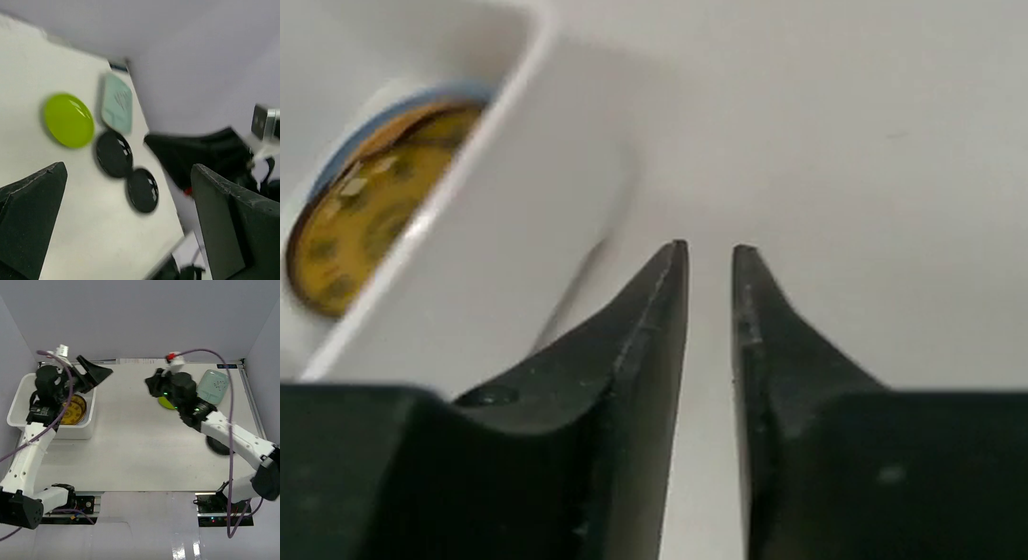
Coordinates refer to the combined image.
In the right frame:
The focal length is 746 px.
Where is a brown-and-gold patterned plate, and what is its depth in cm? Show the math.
Position in the image: (379, 219)
Endpoints: (295, 299), (441, 90)
Size in pixels = √((441 − 295)² + (299 − 90)²) = 255 px
Physical size ≈ 18.3 cm
Depth = focal length × physical size / size in pixels = 746 × 18.3 / 255 = 53.5 cm
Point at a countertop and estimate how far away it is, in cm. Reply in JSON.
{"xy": [930, 95], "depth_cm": 49.2}
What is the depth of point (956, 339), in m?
0.410
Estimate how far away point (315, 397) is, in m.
0.033
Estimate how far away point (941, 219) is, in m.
0.447
